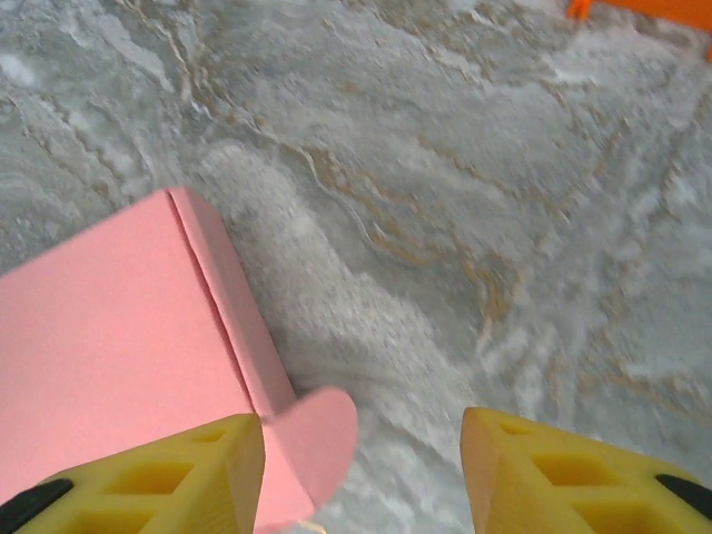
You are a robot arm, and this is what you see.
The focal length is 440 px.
Prompt: Tell me the distance from the viewpoint to the surface at (80,40). Reply in plain English.
Response: I'd estimate 0.248 m.

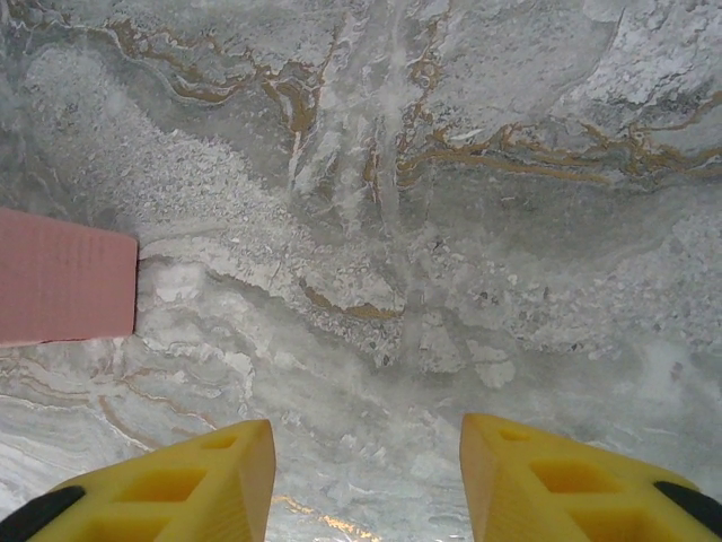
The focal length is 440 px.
Prompt: Tell me the distance from the viewpoint to the surface at (152,105). Reply in plain English.
Response: I'd estimate 0.193 m.

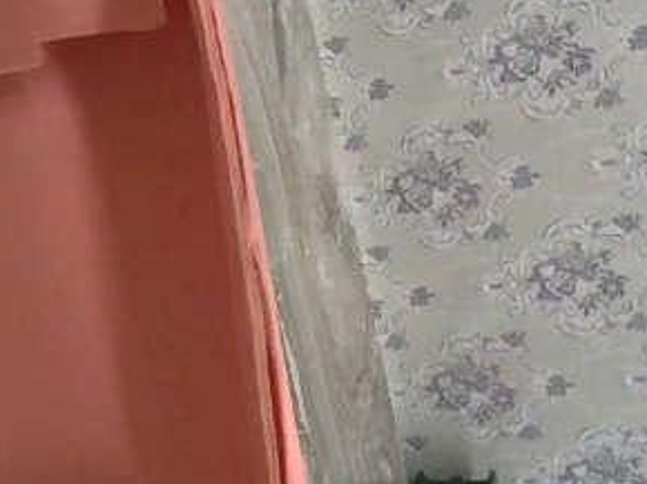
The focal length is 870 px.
Prompt: Tell me the distance from the viewpoint to the surface at (72,328). Reply in plain English.
Response: I'd estimate 0.105 m.

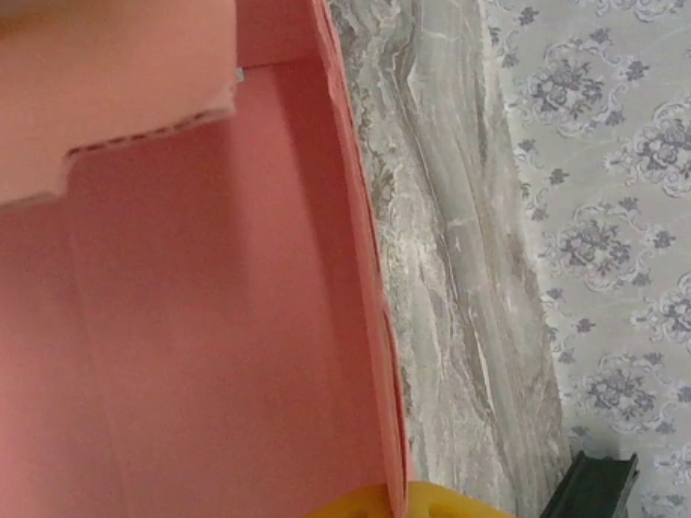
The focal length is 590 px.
Prompt: Tell me the distance from the viewpoint to the surface at (243,222). Reply in plain English.
Response: I'd estimate 0.125 m.

